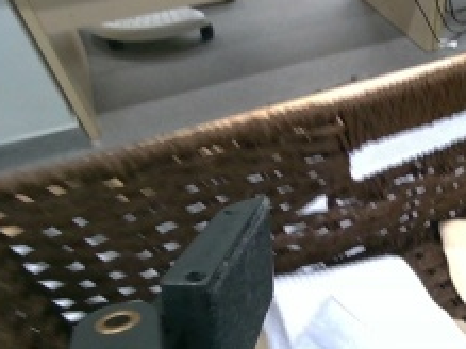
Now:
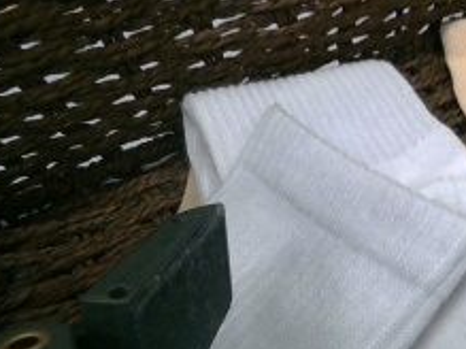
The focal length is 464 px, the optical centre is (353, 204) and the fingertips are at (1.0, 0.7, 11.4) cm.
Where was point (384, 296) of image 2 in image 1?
out of view
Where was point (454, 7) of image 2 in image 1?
[449, 208]
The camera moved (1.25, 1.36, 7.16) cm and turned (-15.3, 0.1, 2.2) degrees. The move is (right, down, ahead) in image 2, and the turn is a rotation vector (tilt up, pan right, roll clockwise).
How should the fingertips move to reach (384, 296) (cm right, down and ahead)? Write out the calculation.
In image 1: out of view, so can't triangulate
Depth: about 10.3 cm
Right of the camera = (x - centre x) * depth / focal length = (384 - 353) * 10.3 / 464 = 0.7 cm
Down from the camera = (y - centre y) * depth / focal length = (296 - 204) * 10.3 / 464 = 2.0 cm
Offset = (right, down, depth) - fingertips = (0.7, 2.0, 10.3) - (1.0, 0.7, 11.4) = (-0.3, 1.3, -1.1) cm
Is that point where the fingertips would close? yes
